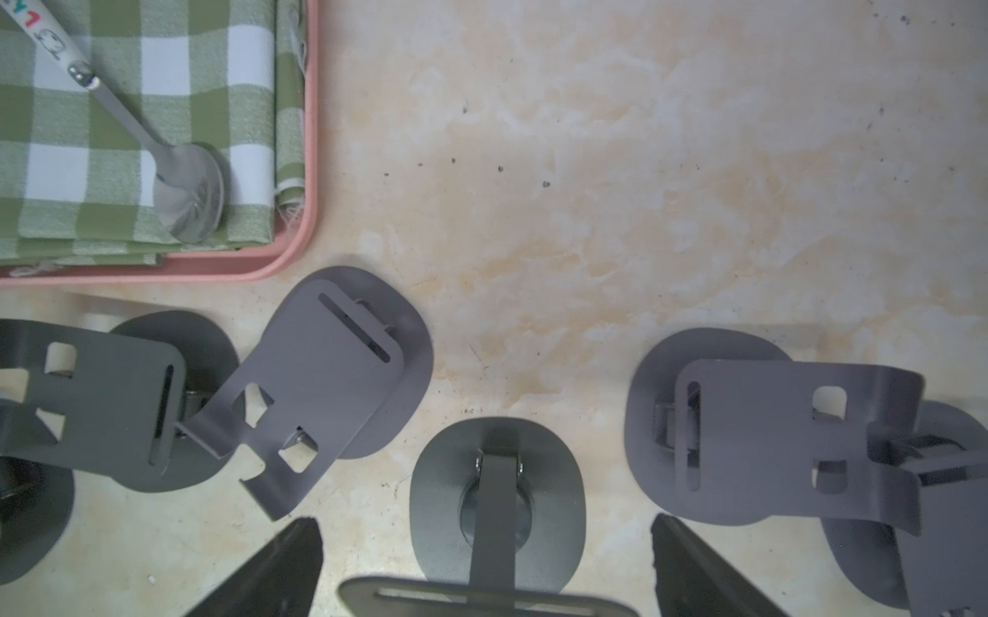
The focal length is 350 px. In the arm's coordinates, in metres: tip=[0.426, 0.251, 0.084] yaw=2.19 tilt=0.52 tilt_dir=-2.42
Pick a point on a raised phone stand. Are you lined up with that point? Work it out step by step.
Raised phone stand: at (546, 480)
Where the gripper would land: (497, 459)
Error right in the picture ≈ 0.021 m
Error up in the picture ≈ -0.011 m
Picture right, in the arm's axes = (cos(yaw), sin(yaw)) = (cos(2.19), sin(2.19)) = (-0.580, 0.814)
Picture up, in the arm's axes = (-sin(yaw), cos(yaw)) = (-0.814, -0.580)
Move = error right × picture right + error up × picture up = 0.021 × (-0.580, 0.814) + (-0.011) × (-0.814, -0.580) = (-0.003, 0.023) m
New position = tip + move = (0.426, 0.251) + (-0.003, 0.023) = (0.423, 0.274) m
Length of the move = √((-0.003)² + 0.023²) = 0.023 m
Lined up (within 0.02 m)? 0.023 ≥ 0.02, so no
